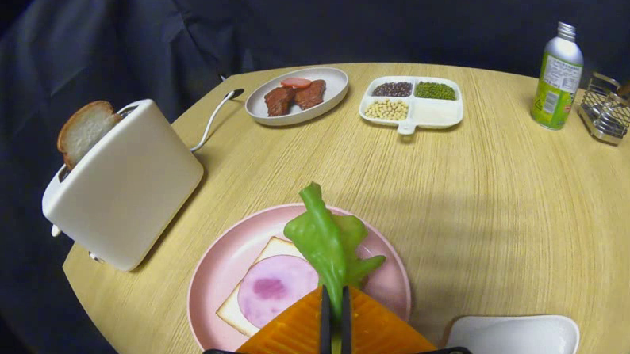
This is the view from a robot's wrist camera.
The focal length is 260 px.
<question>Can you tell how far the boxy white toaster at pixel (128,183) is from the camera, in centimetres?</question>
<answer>Approximately 26.1 cm.</answer>
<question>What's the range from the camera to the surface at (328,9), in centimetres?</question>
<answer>It's about 59.0 cm away.</answer>
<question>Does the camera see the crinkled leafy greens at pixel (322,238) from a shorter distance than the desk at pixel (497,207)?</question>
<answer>yes</answer>
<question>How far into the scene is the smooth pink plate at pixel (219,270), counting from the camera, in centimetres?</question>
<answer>24.1 cm from the camera.</answer>
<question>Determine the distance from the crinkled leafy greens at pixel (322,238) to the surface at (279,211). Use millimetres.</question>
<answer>~108 mm</answer>
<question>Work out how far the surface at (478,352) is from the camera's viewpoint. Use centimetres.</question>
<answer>Roughly 12.7 cm from the viewpoint.</answer>
